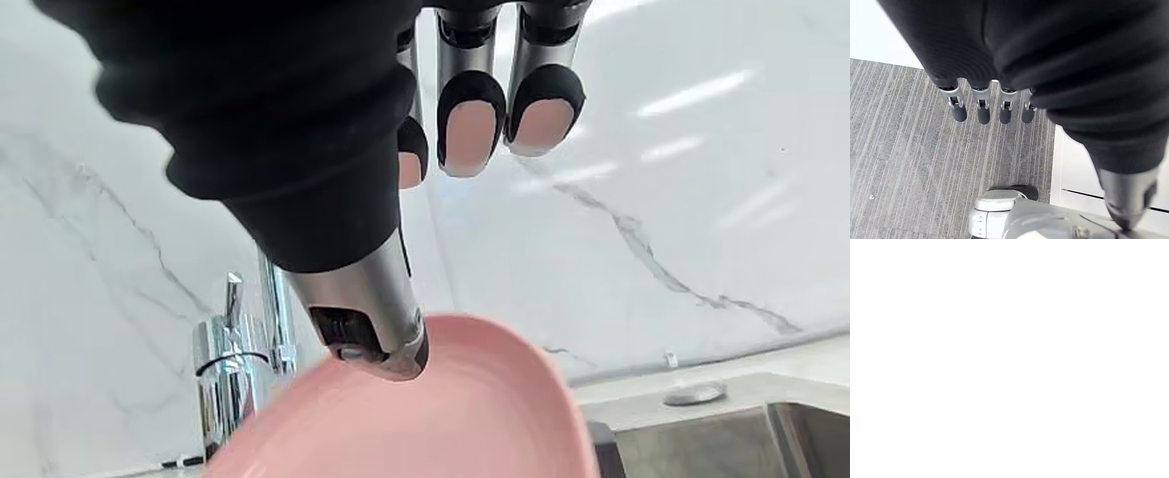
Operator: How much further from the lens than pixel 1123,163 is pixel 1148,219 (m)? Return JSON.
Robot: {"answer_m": 0.117}
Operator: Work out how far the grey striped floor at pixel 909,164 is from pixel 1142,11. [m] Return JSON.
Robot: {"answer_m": 0.700}
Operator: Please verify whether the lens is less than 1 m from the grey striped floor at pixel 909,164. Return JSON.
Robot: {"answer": true}
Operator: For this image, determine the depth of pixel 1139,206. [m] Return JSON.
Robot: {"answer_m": 0.104}
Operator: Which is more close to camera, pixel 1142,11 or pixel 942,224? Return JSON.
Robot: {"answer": "pixel 1142,11"}
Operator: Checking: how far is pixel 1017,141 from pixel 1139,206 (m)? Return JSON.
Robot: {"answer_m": 0.501}
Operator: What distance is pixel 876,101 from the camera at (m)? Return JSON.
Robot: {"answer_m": 0.604}
